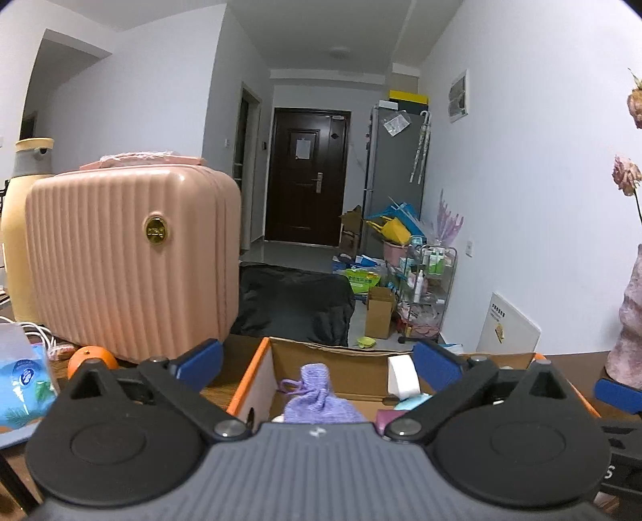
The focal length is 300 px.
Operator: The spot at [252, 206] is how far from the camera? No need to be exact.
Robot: About 409 cm
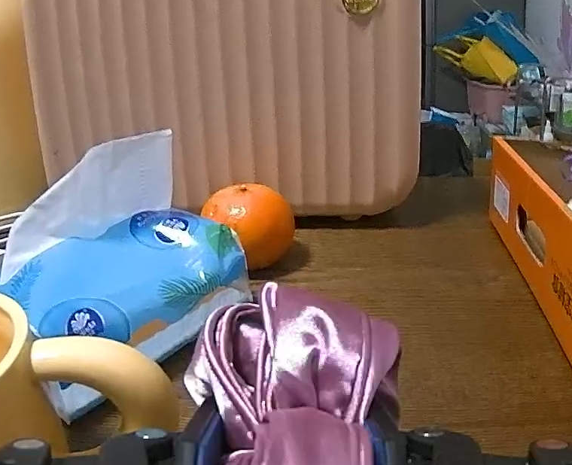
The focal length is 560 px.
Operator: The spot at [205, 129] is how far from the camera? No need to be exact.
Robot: About 41 cm
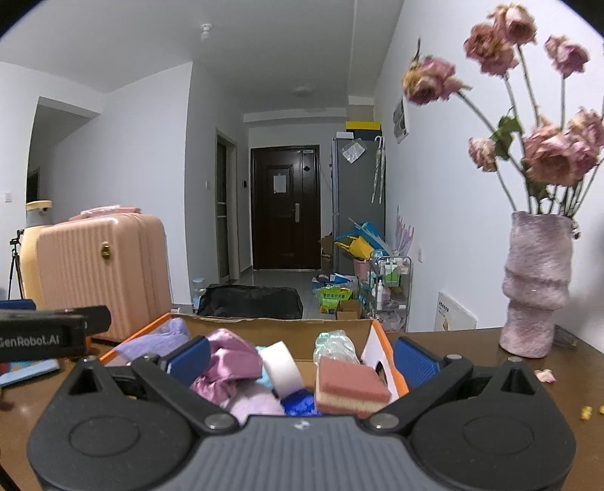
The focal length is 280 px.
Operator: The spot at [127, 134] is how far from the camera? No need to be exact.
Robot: About 241 cm
